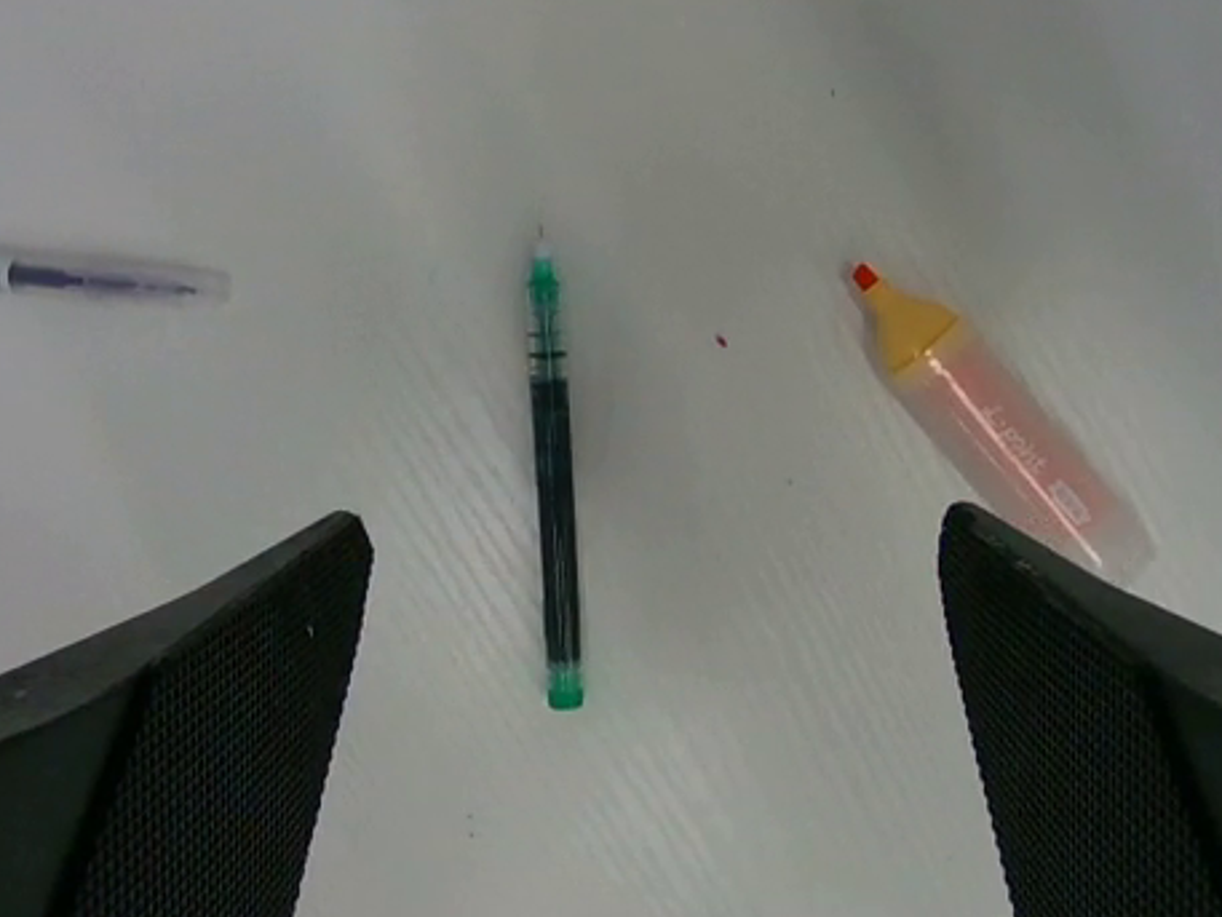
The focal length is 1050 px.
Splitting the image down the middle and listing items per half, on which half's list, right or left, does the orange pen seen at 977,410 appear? right
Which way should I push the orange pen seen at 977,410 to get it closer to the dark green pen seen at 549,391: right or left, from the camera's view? left
